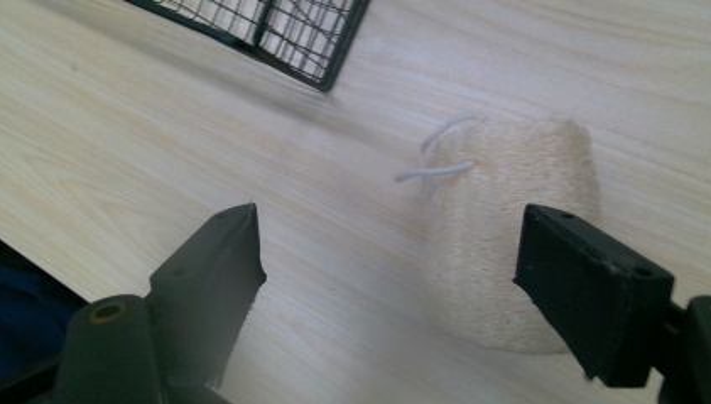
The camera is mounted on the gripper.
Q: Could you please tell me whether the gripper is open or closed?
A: It is open.
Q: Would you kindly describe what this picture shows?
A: A robot gripper with two dark jaws is held open above a light wood-grain surface, with a beige loofah sponge that has a pale cord loop near the right jaw and part of a dark wire mesh basket at the top.
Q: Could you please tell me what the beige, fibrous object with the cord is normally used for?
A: Scrubbing the skin or washing dishes.
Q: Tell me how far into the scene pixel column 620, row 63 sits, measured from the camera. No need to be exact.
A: 16 cm
